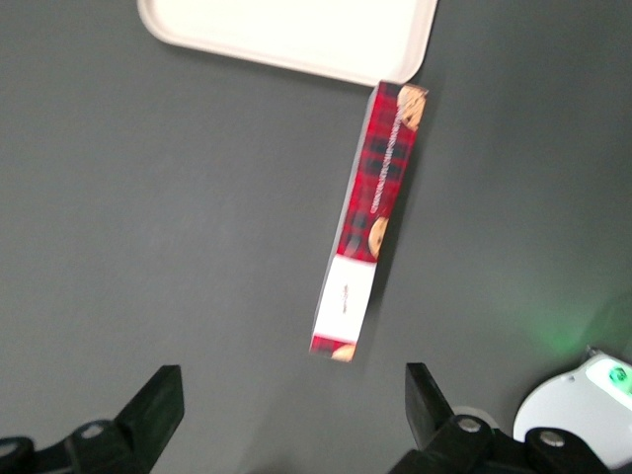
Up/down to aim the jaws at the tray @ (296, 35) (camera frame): Up
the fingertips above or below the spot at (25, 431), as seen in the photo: Above
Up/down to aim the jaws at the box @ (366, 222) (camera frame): Up
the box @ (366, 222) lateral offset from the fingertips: Right 5.2 cm
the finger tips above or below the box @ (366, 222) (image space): Below
